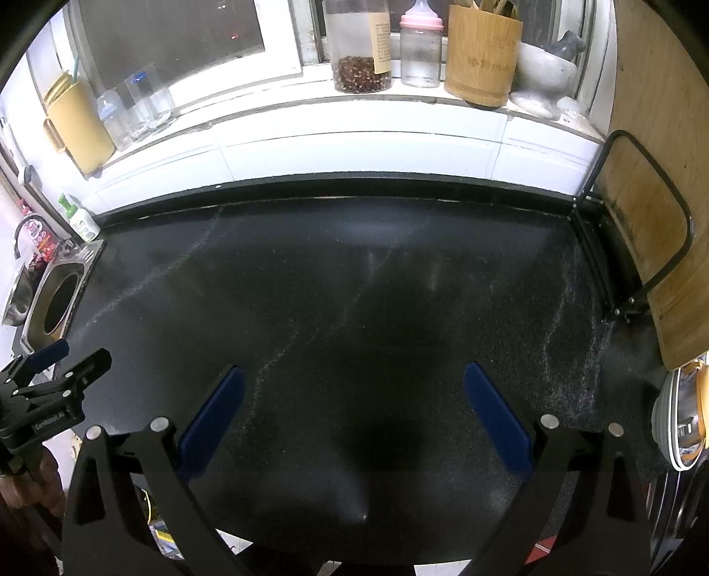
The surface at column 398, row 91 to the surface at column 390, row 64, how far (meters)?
around 0.04 m

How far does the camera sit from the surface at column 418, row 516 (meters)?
around 0.20 m

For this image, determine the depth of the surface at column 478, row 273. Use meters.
around 0.34 m

